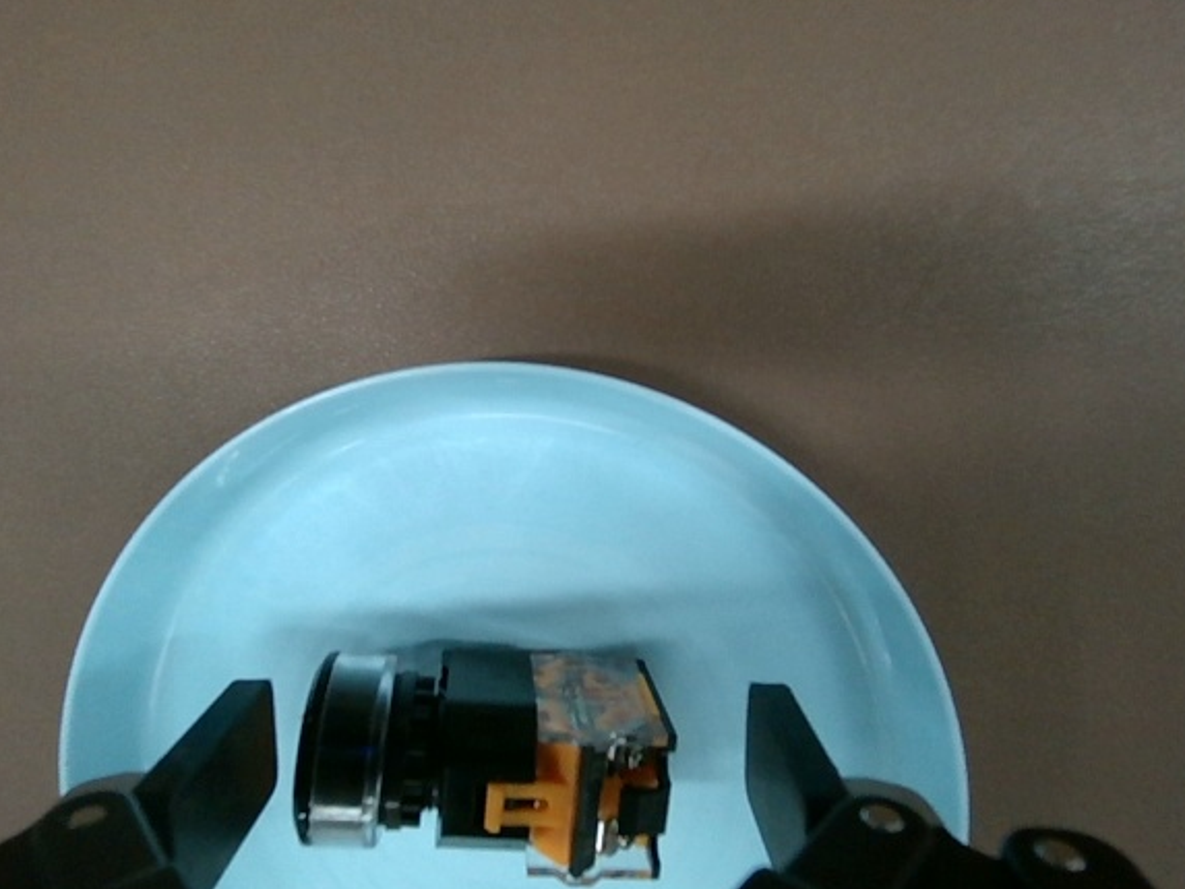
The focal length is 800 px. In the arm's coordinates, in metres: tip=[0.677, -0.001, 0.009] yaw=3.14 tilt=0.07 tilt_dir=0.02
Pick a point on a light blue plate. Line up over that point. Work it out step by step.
Light blue plate: pixel (497, 503)
Where the gripper would land: (510, 727)
Gap right in the image ≈ -0.002 m
Gap up in the image ≈ 0.047 m
Image right, in the arm's axes = (cos(yaw), sin(yaw)) = (cos(3.14), sin(3.14)) = (-1.000, 0.002)
Image up, in the arm's axes = (-sin(yaw), cos(yaw)) = (-0.002, -1.000)
Move = gap right × image right + gap up × image up = -0.002 × (-1.000, 0.002) + 0.047 × (-0.002, -1.000) = (0.002, -0.047) m
Goal = tip + move = (0.677, -0.001) + (0.002, -0.047) = (0.679, -0.048) m
Length of the move = √(0.002² + (-0.047)²) = 0.047 m
Lined up already (within 0.02 m)? 0.047 ≥ 0.02, so no
